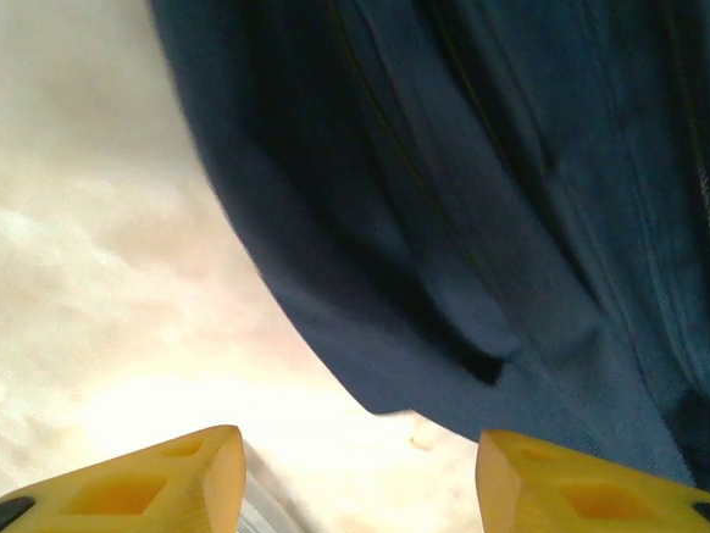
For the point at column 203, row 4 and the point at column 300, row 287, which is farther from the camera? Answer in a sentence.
Out of the point at column 203, row 4 and the point at column 300, row 287, the one further from the camera is the point at column 300, row 287.
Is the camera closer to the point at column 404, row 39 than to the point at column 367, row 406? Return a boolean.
true
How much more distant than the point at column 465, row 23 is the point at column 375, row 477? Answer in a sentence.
The difference in camera distance, the point at column 375, row 477 minus the point at column 465, row 23, is 46 millimeters.
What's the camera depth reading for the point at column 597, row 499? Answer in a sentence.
The distance between the lens and the point at column 597, row 499 is 72 millimeters.
